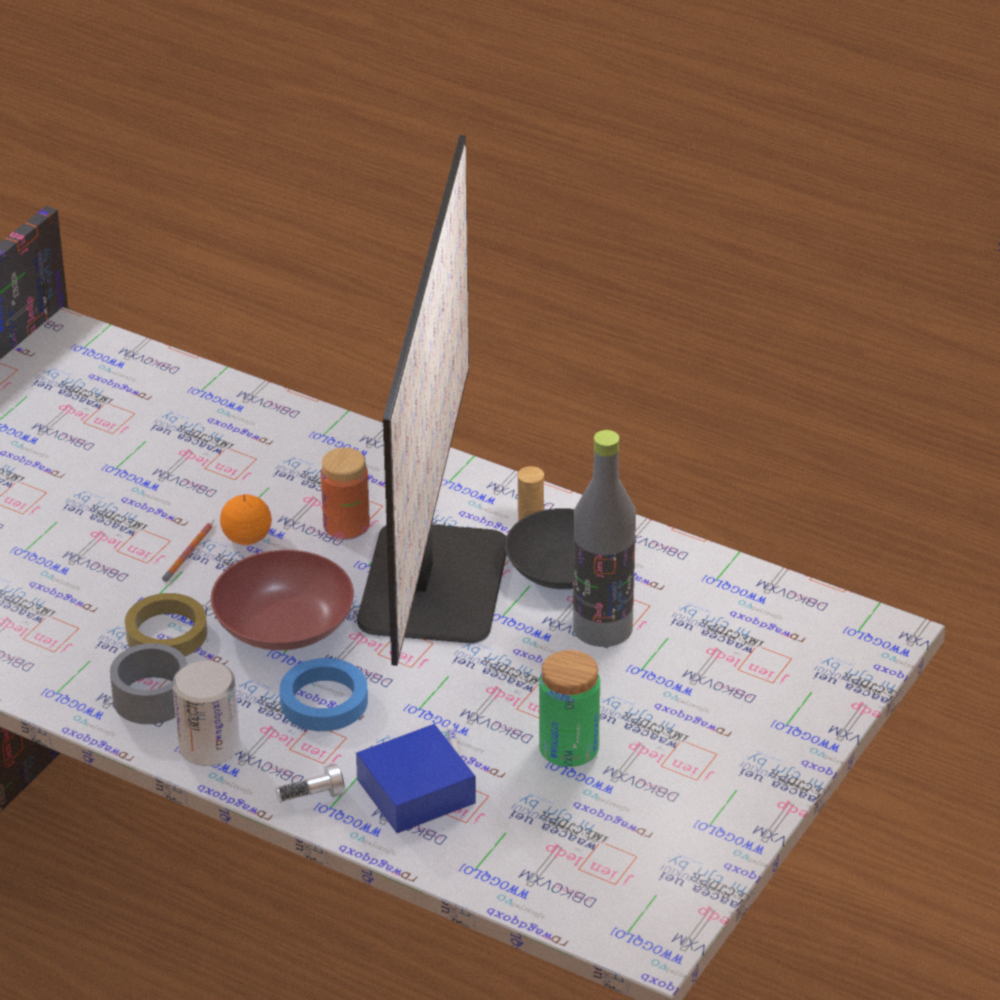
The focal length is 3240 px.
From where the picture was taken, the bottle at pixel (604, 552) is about 395 cm away.
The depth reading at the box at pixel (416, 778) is 379 cm.
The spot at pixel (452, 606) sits 409 cm from the camera.
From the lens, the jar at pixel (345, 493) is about 415 cm away.
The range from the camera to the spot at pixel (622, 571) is 397 cm.
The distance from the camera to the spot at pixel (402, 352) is 370 cm.
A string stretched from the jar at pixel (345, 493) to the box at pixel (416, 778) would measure 50 cm.
